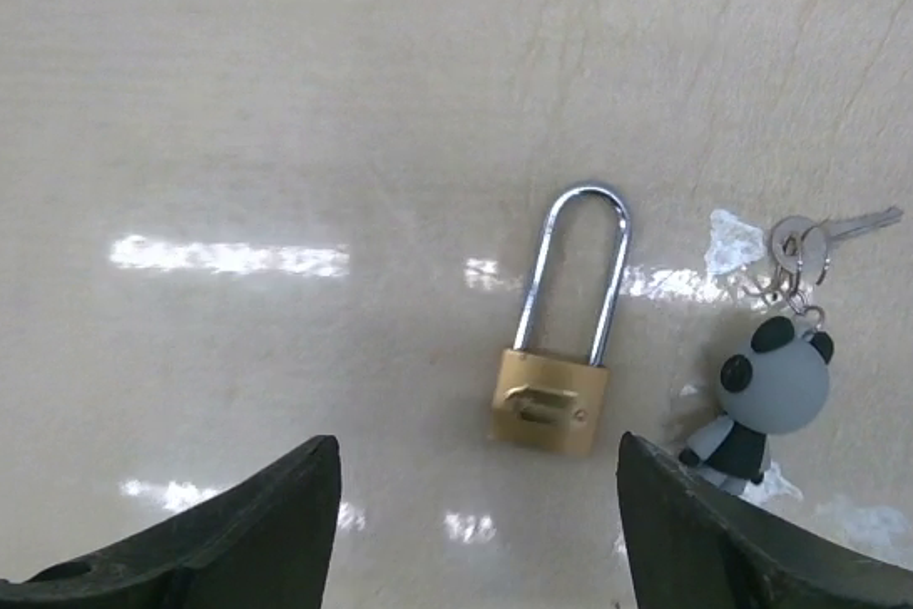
Q1. The key located at x=828, y=235 - right of the hand or not?
A1. yes

Q2. How far is it from the fingertips to the lock located at x=549, y=394? I need it in metres.
A2. 0.038 meters

Q3. How far does the camera sit from the key located at x=828, y=235? I need it in metres.
A3. 0.177 meters

